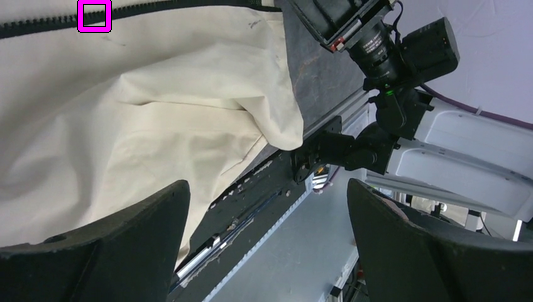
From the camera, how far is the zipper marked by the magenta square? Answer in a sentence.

The zipper marked by the magenta square sits 0.19 meters from the camera.

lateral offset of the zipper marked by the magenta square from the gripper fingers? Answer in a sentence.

Seen from the wrist camera, the zipper marked by the magenta square is offset from the fingertips by 0.12 meters left.

